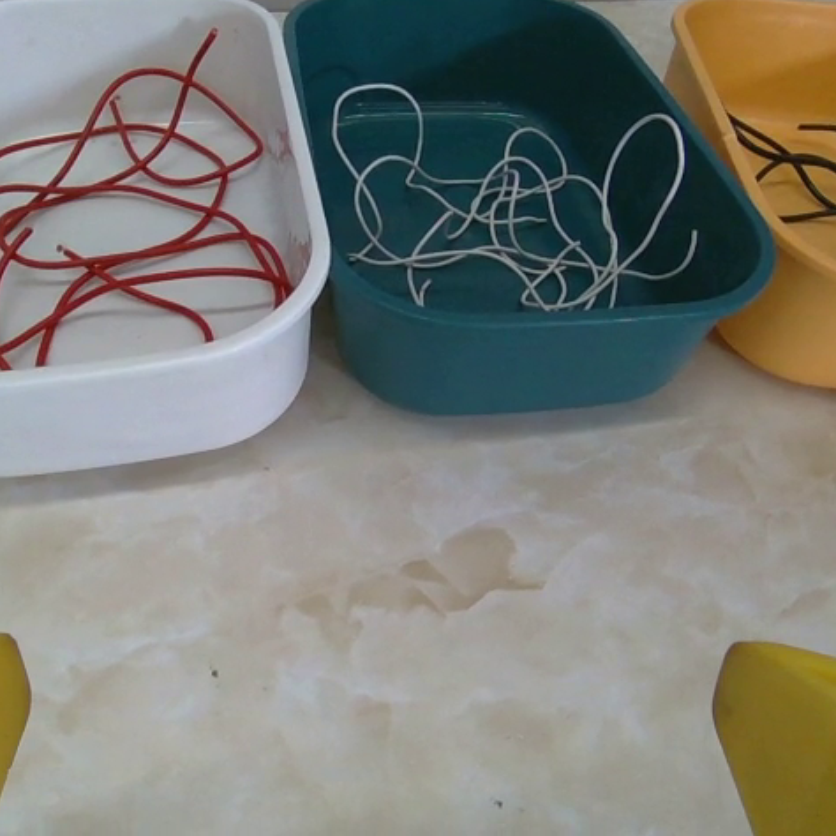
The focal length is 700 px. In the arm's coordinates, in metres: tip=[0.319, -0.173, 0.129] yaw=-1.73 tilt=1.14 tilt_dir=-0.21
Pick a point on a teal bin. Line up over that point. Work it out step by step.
Teal bin: at (554, 353)
Spot straight below the gripper: (327, 824)
Gap right in the image ~ 0.067 m
Gap up in the image ~ 0.128 m
Image right, in the arm's axes = (cos(yaw), sin(yaw)) = (cos(-1.73), sin(-1.73)) = (-0.159, -0.987)
Image up, in the arm's axes = (-sin(yaw), cos(yaw)) = (0.987, -0.159)
Move = gap right * image right + gap up * image up = 0.067 * (-0.159, -0.987) + 0.128 * (0.987, -0.159) = (0.116, -0.086) m
Goal = tip + move = (0.319, -0.173) + (0.116, -0.086) = (0.435, -0.259) m
Distance to move = sqrt(0.116**2 + (-0.086)**2) = 0.144 m
Lined up to begin with (within 0.02 m)? 0.144 >= 0.02, so no
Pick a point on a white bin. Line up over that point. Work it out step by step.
White bin: at (113, 406)
Spot straight below the gripper: (327, 824)
Gap right in the image ~ -0.068 m
Gap up in the image ~ 0.096 m
Image right, in the arm's axes = (cos(yaw), sin(yaw)) = (cos(-1.73), sin(-1.73)) = (-0.159, -0.987)
Image up, in the arm's axes = (-sin(yaw), cos(yaw)) = (0.987, -0.159)
Move = gap right * image right + gap up * image up = -0.068 * (-0.159, -0.987) + 0.096 * (0.987, -0.159) = (0.106, 0.052) m
Goal = tip + move = (0.319, -0.173) + (0.106, 0.052) = (0.425, -0.121) m
Distance to move = sqrt(0.106**2 + 0.052**2) = 0.118 m
Lined up to begin with (within 0.02 m)? 0.118 >= 0.02, so no
